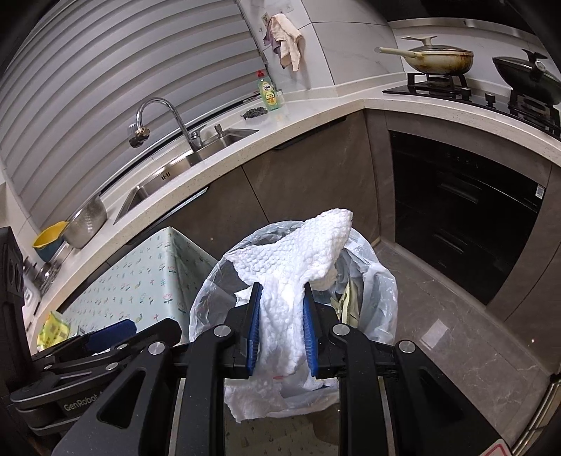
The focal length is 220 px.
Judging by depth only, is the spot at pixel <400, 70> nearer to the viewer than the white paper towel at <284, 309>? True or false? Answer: false
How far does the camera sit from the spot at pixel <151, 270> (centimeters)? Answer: Somewhere near 38.5 centimetres.
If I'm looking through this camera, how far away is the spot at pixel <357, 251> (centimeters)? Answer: It's 24.3 centimetres away.
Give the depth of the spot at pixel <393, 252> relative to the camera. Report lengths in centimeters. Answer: Close to 105.7 centimetres.
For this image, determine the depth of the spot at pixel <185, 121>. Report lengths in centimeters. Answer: It's roughly 93.8 centimetres from the lens.
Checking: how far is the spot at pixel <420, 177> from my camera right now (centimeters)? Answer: It's about 65.3 centimetres away.
